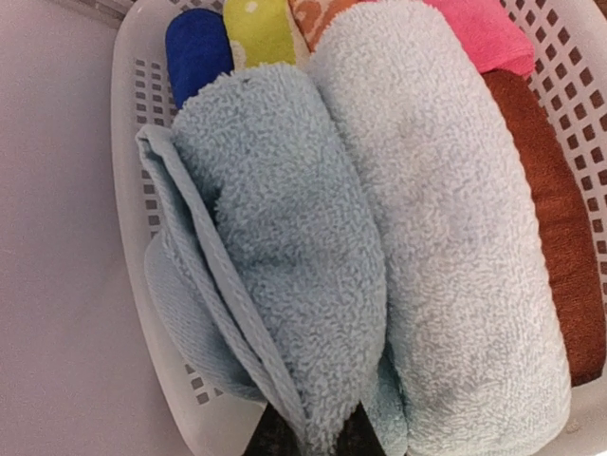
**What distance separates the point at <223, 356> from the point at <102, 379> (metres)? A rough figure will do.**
approx 0.17 metres

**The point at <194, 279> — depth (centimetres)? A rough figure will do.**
That's 8 centimetres.

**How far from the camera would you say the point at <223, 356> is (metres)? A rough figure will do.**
0.08 metres.

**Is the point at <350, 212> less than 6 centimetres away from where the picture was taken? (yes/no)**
no

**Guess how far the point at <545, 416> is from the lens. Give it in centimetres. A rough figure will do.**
That's 7 centimetres.

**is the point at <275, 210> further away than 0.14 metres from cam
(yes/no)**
no

